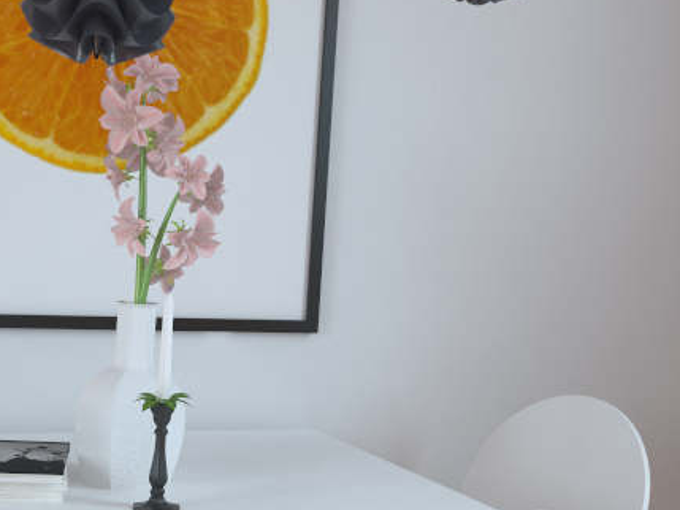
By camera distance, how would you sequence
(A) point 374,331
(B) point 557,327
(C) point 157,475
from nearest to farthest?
(C) point 157,475 < (A) point 374,331 < (B) point 557,327

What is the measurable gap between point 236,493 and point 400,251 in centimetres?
74

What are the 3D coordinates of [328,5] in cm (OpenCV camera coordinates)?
(-2, -42, 236)

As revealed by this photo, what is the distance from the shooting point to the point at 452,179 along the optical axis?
250cm

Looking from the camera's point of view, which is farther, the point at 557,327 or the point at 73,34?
the point at 557,327

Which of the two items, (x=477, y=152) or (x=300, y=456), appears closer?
(x=300, y=456)

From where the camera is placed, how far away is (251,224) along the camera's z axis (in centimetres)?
234

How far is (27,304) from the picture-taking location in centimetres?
219

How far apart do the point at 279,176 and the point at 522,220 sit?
49cm

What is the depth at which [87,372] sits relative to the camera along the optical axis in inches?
88.4

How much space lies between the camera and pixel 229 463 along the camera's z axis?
2.05 metres

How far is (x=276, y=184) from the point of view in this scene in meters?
2.35

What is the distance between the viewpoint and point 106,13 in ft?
4.86

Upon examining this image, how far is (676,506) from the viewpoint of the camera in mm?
2765

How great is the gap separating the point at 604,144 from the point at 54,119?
1045 mm

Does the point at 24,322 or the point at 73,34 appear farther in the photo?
the point at 24,322

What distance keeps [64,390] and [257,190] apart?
1.49 feet

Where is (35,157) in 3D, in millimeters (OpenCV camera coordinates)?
(-472, -151, 2176)

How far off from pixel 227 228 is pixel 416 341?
0.42 metres

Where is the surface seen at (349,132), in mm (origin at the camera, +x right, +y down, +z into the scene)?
(16, -211, 2413)

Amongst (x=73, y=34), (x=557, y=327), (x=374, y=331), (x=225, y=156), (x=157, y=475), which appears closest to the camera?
(x=73, y=34)

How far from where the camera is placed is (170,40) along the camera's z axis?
226 cm

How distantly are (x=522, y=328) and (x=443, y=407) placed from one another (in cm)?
21
